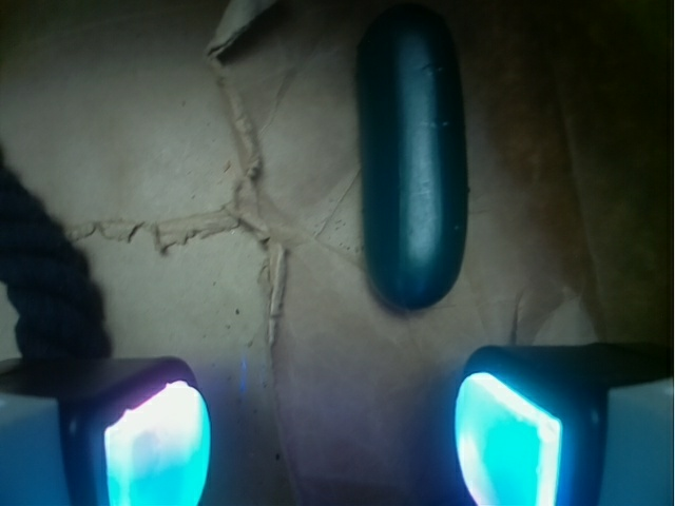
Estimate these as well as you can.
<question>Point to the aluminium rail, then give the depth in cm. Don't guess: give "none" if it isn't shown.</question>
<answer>none</answer>
